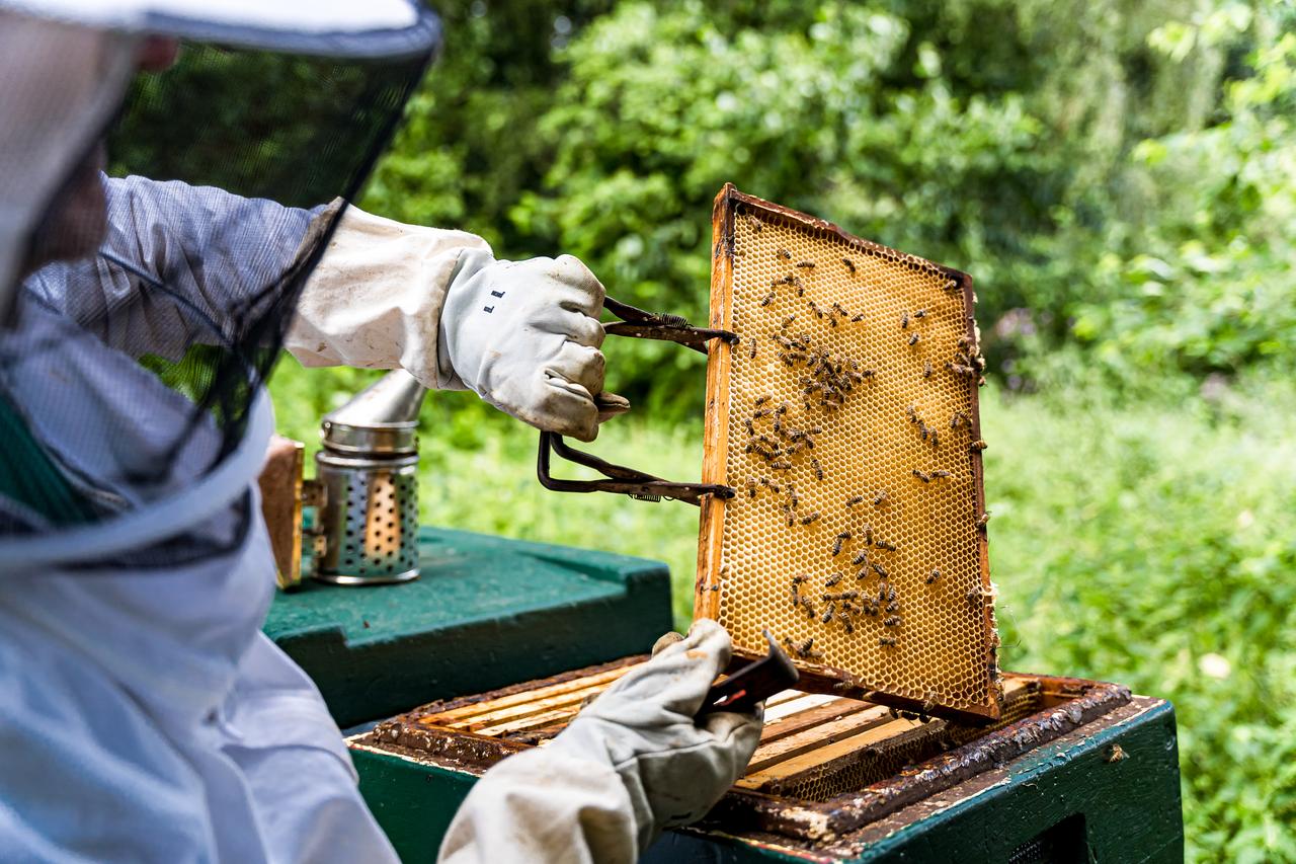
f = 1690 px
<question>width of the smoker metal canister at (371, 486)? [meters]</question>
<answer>roughly 0.10m</answer>
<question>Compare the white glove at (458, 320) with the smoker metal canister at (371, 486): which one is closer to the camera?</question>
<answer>the white glove</answer>
